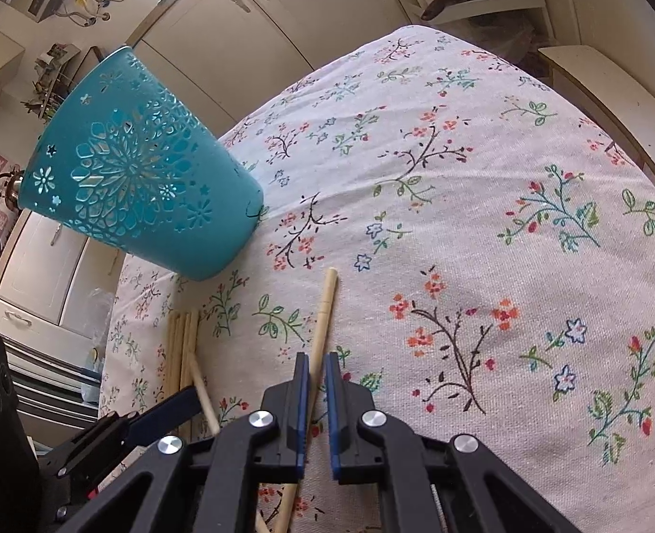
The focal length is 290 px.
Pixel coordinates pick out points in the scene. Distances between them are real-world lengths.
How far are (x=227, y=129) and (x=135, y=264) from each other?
912 millimetres

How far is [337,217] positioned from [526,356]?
12.3 cm

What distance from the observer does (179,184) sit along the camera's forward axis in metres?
0.157

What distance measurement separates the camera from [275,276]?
0.174m

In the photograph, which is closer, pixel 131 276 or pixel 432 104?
pixel 432 104

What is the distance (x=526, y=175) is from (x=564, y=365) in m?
0.088

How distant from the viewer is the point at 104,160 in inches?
4.60

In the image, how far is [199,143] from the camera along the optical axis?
6.47 inches

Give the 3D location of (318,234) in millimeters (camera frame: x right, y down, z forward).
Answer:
(-5, -19, 170)

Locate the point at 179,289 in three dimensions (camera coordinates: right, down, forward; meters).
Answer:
(-0.131, 0.019, 0.235)

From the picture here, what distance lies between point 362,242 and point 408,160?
0.058 m

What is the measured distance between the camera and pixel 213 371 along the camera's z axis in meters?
0.167

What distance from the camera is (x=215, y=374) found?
0.166 meters

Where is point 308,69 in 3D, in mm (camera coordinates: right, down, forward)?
(-58, -671, 833)

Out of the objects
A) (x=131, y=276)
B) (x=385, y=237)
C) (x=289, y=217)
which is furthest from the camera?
(x=131, y=276)

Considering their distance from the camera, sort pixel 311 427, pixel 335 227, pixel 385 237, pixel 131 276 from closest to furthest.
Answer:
pixel 311 427 < pixel 385 237 < pixel 335 227 < pixel 131 276

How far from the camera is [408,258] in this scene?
131mm

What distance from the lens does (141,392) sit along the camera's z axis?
20.5 cm

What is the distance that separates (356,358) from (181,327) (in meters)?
0.149

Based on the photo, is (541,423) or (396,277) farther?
(396,277)

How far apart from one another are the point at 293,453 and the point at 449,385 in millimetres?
63

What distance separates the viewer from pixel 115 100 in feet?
0.358

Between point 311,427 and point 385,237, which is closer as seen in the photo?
point 311,427
